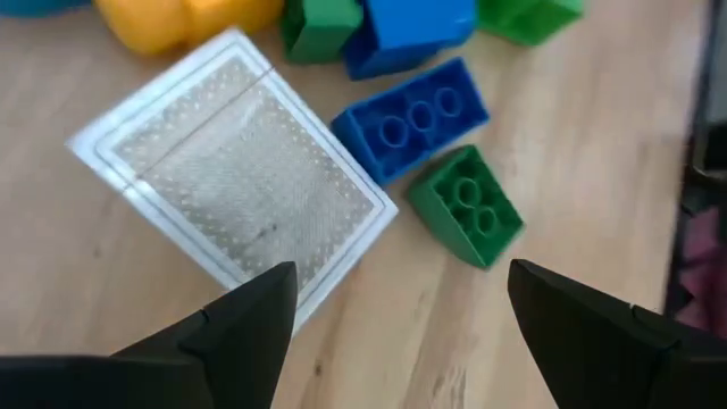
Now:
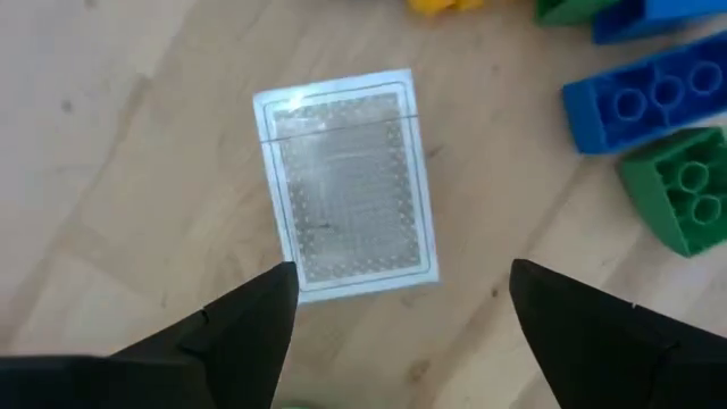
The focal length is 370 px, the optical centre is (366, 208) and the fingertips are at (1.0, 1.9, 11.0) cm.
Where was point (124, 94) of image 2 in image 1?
out of view
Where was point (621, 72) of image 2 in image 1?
[377, 101]
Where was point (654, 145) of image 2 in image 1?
[428, 170]
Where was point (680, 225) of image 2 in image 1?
[471, 240]
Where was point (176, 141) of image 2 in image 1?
out of view
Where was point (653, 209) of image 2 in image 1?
[446, 230]
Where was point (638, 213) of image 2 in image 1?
[437, 237]
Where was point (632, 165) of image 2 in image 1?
[417, 191]
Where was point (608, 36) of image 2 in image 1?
[358, 70]
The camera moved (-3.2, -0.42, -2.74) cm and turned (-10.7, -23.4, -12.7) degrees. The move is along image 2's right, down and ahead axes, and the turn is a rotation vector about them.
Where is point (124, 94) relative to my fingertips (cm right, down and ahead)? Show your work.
Match in image 1: out of view, so can't triangulate
Depth by eye ≈ 16.5 cm
Right of the camera ≈ -11.0 cm
Down from the camera ≈ -5.1 cm
Offset = (right, down, depth) - fingertips = (-11.0, -5.1, 16.5) - (1.0, 1.9, 11.0) = (-12.0, -7.0, 5.5) cm
Between the fingers? no
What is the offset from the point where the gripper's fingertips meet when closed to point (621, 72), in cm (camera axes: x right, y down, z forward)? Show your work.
Match in image 1: (377, 101)
Lens distortion: small
With the camera's turn undone = (377, 101) rotated by (10.7, 23.4, 12.7) degrees = (585, 27)
Parallax in y = 27 - 72 = -45 px
Pixels from centre = 27 - 208 = -181 px
Depth = (focal length * move down - pixels from centre * move ahead) / parallax = (370 * (-0.42) - (-181) * (-2.74)) / (-45) = (-155.4 - 495.94) / (-45) = -651.34 / (-45) = 14.5 cm
Right of the camera ≈ 10.2 cm
Down from the camera ≈ -5.4 cm
Offset = (right, down, depth) - fingertips = (10.2, -5.4, 14.5) - (1.0, 1.9, 11.0) = (9.2, -7.3, 3.5) cm
Between the fingers? no
